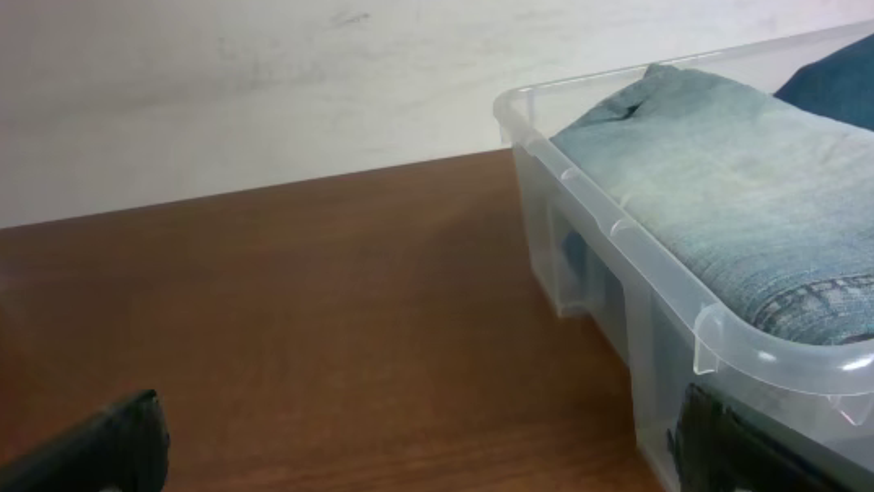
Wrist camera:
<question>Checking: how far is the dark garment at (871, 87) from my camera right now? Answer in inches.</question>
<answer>12.4 inches</answer>
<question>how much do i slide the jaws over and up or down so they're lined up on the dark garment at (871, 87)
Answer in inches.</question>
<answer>10.6 inches right and 0.4 inches up</answer>
